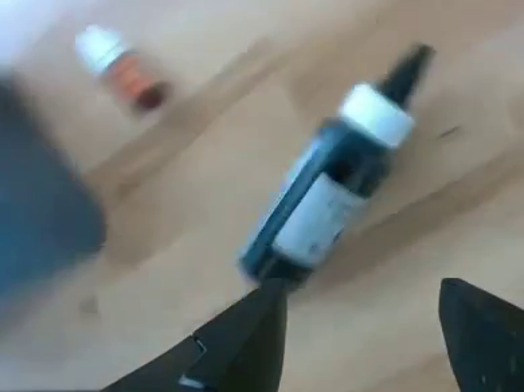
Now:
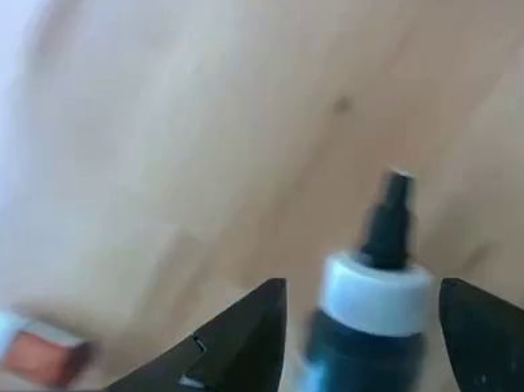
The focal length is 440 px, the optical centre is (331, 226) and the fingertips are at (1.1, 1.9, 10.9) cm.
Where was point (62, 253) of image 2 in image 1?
[171, 13]
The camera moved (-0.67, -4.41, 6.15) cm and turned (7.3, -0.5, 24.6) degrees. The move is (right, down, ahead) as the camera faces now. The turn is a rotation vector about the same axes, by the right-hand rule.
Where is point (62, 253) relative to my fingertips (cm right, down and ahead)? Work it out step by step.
In image 1: (171, 13)
Lens distortion: small
Corrected for the turn = (171, 13) rotated by (-7.3, 0.5, -24.6) degrees = (122, 157)
Disparity in y = 157 - 253 = -96 px
Pixels from centre = 157 - 226 = -69 px
Depth = (focal length · move down - pixels from centre · move ahead) / disparity = (440 · (-4.41) - (-69) · 6.15) / (-96) = (-1940.4 - (-424.35)) / (-96) = -1516.05 / (-96) = 15.8 cm
Right of the camera = (x - centre x) · depth / focal length = (62 - 331) · 15.8 / 440 = -9.7 cm
Down from the camera = (y - centre y) · depth / focal length = (253 - 226) · 15.8 / 440 = 1.0 cm
Offset = (right, down, depth) - fingertips = (-9.7, 1.0, 15.8) - (1.1, 1.9, 10.9) = (-10.8, -0.9, 4.9) cm
Between the fingers? no
